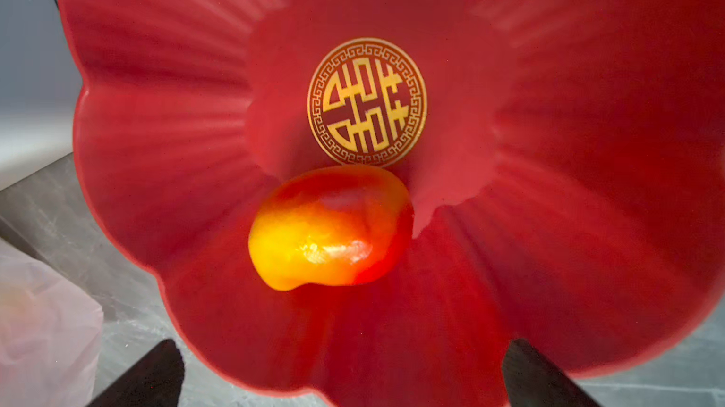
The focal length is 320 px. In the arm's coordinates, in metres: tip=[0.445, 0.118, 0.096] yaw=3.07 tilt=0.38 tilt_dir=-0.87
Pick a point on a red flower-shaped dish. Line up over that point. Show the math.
Red flower-shaped dish: pixel (601, 33)
Going straight down, the gripper lands at: (370, 283)
Offset right in the image: about 0.078 m
Offset up in the image: about 0.091 m
Image right, in the arm's axes = (cos(yaw), sin(yaw)) = (cos(3.07), sin(3.07)) = (-0.997, 0.072)
Image up, in the arm's axes = (-sin(yaw), cos(yaw)) = (-0.072, -0.997)
Move = offset right * image right + offset up * image up = 0.078 * (-0.997, 0.072) + 0.091 * (-0.072, -0.997) = (-0.084, -0.085) m
Goal = tip + move = (0.445, 0.118) + (-0.084, -0.085) = (0.361, 0.033) m
Distance to move = sqrt((-0.084)^2 + (-0.085)^2) = 0.120 m
Lined up before moving (within 0.02 m)? 0.120 >= 0.02, so no
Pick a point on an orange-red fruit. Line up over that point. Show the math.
Orange-red fruit: pixel (330, 231)
Going straight down, the gripper lands at: (370, 283)
Offset right in the image: about -0.015 m
Offset up in the image: about 0.023 m
Image right, in the arm's axes = (cos(yaw), sin(yaw)) = (cos(3.07), sin(3.07)) = (-0.997, 0.072)
Image up, in the arm's axes = (-sin(yaw), cos(yaw)) = (-0.072, -0.997)
Move = offset right * image right + offset up * image up = -0.015 * (-0.997, 0.072) + 0.023 * (-0.072, -0.997) = (0.013, -0.024) m
Goal = tip + move = (0.445, 0.118) + (0.013, -0.024) = (0.458, 0.094) m
Distance to move = sqrt(0.013^2 + (-0.024)^2) = 0.027 m
Lined up before moving (within 0.02 m)? 0.027 >= 0.02, so no
